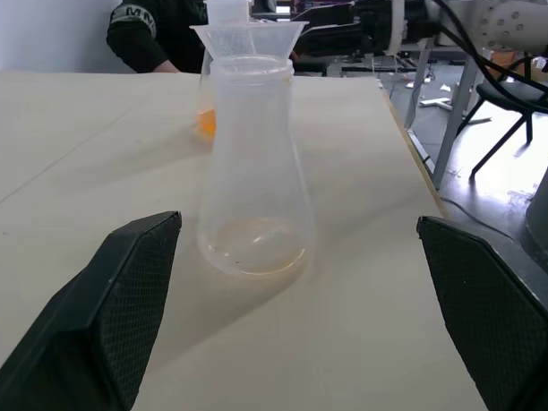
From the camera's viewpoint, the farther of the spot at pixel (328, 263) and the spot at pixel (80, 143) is the spot at pixel (80, 143).
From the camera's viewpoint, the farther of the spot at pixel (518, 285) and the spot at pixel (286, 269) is the spot at pixel (286, 269).
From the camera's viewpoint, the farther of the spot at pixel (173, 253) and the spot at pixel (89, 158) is the spot at pixel (89, 158).
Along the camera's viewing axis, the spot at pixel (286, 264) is 253 mm out.
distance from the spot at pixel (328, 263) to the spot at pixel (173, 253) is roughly 176 mm
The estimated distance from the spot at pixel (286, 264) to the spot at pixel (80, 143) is 337 mm.
